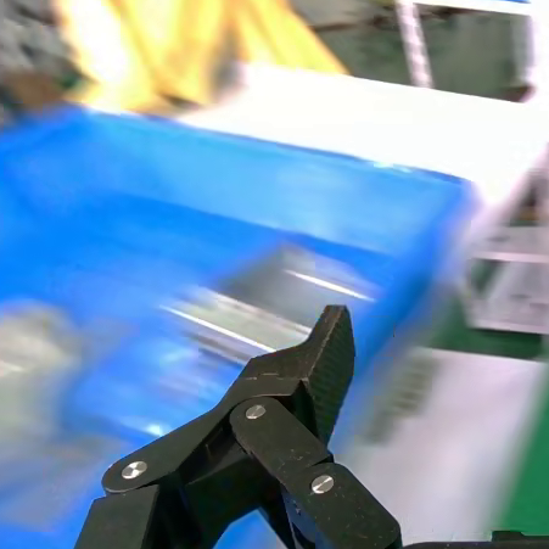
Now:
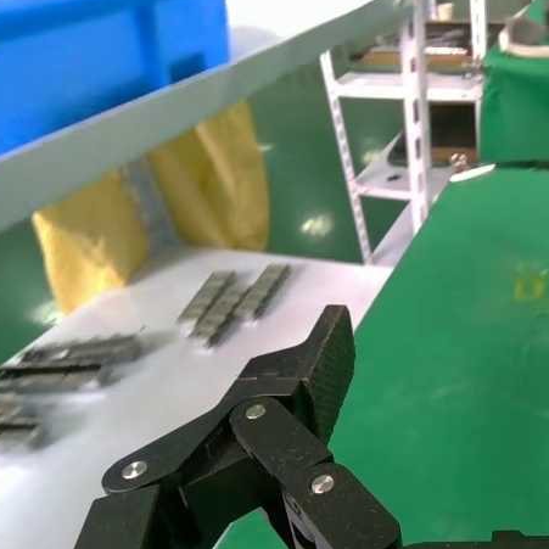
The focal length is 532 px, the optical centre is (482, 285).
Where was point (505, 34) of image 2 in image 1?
out of view
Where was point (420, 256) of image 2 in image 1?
out of view
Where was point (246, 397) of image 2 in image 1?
on the gripper
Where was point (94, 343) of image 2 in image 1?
hidden
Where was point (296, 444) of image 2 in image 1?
on the gripper
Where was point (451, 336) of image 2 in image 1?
out of view
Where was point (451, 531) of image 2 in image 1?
out of view
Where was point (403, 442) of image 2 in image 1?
out of view
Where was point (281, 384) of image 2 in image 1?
on the gripper
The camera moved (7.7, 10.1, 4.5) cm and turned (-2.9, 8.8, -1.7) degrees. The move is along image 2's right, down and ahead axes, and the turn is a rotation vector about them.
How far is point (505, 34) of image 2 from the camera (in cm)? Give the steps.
Same point in image 1: out of view, so can't triangulate
Depth by eye ~ 132.9 cm
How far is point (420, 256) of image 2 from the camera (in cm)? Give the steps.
Same point in image 1: out of view, so can't triangulate
Depth by eye ~ 61.9 cm
